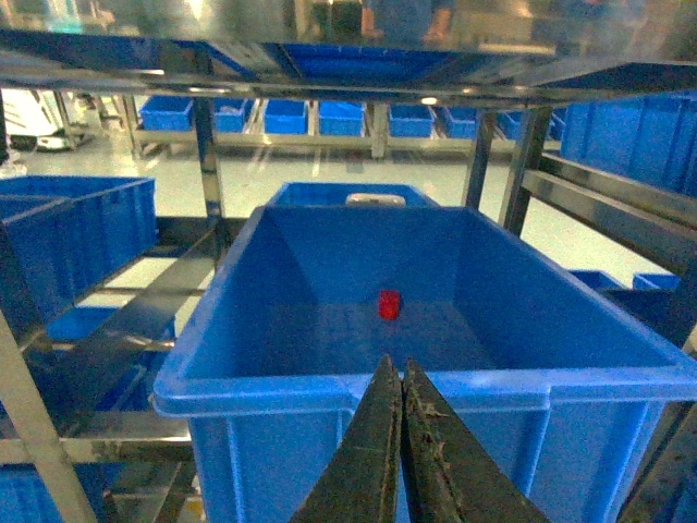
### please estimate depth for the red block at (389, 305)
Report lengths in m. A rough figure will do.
0.70 m

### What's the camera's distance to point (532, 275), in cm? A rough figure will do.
50 cm

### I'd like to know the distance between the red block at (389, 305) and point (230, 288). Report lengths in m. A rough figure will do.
0.35 m

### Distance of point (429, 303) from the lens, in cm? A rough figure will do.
77 cm

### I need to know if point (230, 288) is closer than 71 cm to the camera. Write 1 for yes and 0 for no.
1

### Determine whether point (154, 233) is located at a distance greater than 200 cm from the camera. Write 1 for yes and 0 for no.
0

